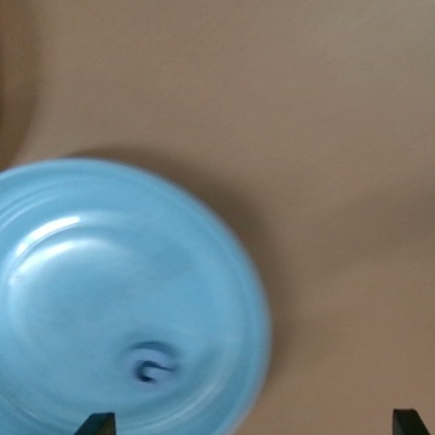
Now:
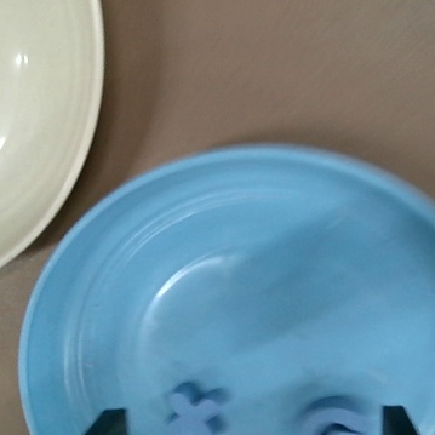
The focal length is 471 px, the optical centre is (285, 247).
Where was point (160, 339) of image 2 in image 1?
[24, 289]
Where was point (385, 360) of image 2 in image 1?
[190, 320]
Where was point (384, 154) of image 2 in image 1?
[194, 173]
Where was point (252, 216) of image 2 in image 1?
[95, 207]
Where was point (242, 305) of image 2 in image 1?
[87, 270]
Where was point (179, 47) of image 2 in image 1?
[50, 81]
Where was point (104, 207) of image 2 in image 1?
out of view
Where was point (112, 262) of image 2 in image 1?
out of view
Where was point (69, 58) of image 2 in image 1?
out of view
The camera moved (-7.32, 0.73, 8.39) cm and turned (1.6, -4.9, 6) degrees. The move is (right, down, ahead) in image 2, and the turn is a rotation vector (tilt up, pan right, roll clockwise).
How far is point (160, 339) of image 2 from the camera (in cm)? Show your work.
In image 1: (24, 289)
Lens distortion: small
Corrected for the turn = (24, 289) rotated by (-1.6, 4.9, -6) degrees = (80, 324)
Shift in x = 80 - 160 = -80 px
Pixels from centre = 80 - 285 = -205 px
Depth = (focal length × move right - pixels from centre × move ahead) / shift = (471 × (-7.32) - (-205) × 8.39) / (-80) = (-3447.72 - (-1719.95)) / (-80) = -1727.77 / (-80) = 21.6 cm
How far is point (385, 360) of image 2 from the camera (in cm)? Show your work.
In image 1: (190, 320)
Lens distortion: small
Corrected for the turn = (190, 320) rotated by (-1.6, 4.9, -6) degrees = (240, 340)
Shift in x = 240 - 385 = -145 px
Pixels from centre = 240 - 285 = -45 px
Depth = (focal length × move right - pixels from centre × move ahead) / shift = (471 × (-7.32) - (-45) × 8.39) / (-145) = (-3447.72 - (-377.55)) / (-145) = -3070.17 / (-145) = 21.2 cm
